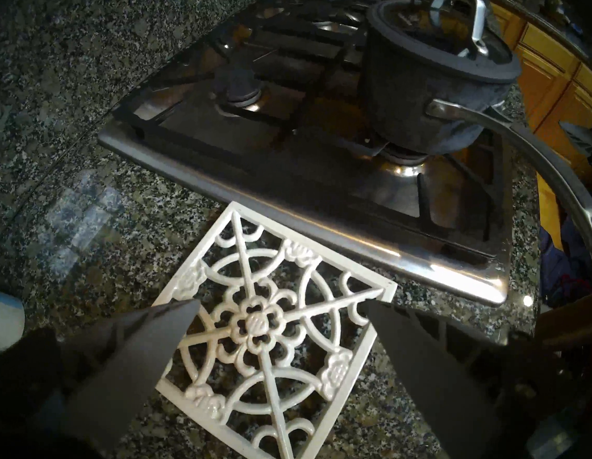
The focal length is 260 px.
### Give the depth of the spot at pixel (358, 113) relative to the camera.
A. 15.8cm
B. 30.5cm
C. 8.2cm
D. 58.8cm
B

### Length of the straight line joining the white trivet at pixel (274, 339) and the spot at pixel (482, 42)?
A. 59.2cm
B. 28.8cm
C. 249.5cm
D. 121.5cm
B

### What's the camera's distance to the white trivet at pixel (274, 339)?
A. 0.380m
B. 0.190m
B

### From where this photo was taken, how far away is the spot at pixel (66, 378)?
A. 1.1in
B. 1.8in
B

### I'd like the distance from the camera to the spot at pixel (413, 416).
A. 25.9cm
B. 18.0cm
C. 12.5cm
B

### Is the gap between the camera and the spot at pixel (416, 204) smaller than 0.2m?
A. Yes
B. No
B

